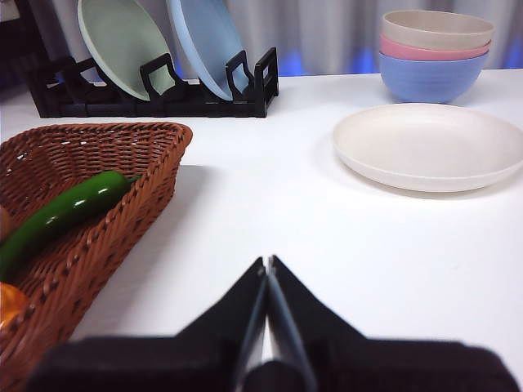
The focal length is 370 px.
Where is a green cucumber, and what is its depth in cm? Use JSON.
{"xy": [61, 212], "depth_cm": 31.1}
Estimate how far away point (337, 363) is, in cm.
5.4
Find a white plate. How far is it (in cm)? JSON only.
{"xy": [429, 145], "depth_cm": 43.8}
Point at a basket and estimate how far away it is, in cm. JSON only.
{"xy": [114, 212], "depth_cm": 26.0}
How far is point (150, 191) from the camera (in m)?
0.299
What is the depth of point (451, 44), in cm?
46.9
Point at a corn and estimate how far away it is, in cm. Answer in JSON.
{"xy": [8, 304], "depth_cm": 22.5}
